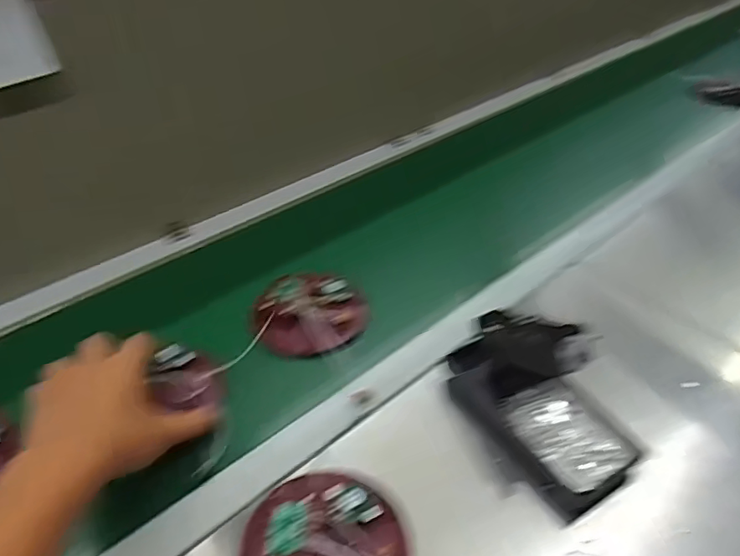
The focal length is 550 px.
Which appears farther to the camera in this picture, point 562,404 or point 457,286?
point 457,286

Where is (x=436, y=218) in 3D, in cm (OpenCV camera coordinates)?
(15.2, -13.5, 125.3)

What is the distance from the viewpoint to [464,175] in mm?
1187

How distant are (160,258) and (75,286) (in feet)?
0.332

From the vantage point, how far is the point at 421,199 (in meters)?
1.246

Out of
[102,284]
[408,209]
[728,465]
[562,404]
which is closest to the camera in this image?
[562,404]

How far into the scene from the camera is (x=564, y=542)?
904mm

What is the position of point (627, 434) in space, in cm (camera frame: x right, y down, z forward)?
(20.6, 12.5, 43.9)

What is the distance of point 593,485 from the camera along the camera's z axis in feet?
1.349

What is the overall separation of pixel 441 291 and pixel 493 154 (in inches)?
13.57

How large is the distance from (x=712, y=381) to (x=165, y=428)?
2.600ft

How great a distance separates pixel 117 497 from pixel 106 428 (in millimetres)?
101

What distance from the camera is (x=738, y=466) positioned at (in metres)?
0.777

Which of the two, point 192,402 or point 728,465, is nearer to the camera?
point 192,402

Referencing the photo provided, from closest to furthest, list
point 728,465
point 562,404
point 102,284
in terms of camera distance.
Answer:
point 562,404 → point 102,284 → point 728,465

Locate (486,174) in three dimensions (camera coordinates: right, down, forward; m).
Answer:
(0.248, -0.219, 1.163)

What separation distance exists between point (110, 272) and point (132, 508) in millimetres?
328

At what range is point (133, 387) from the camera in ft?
1.353

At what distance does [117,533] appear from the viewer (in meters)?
0.422

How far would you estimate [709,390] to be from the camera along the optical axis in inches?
33.04

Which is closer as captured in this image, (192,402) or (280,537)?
(280,537)

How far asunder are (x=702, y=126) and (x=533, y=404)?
92.8 cm

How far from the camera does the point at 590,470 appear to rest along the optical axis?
430 millimetres
